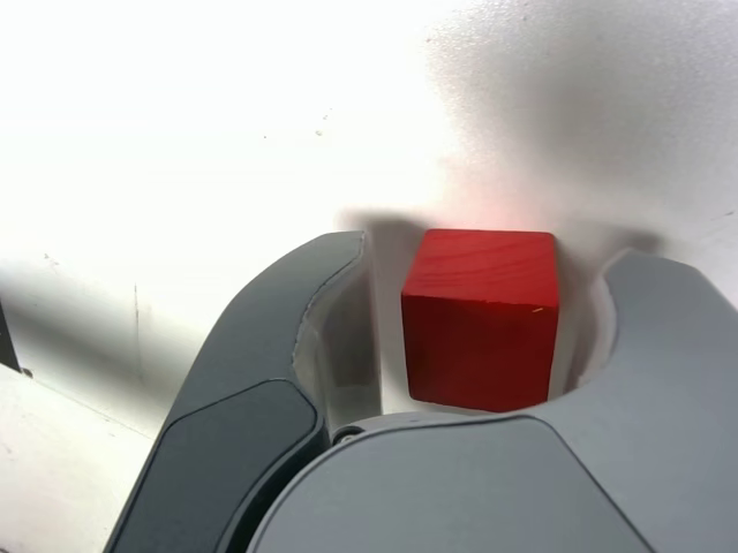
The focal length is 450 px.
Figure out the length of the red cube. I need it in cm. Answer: 5.4
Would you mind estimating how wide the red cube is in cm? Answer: 3.9
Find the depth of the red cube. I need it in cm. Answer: 11.5
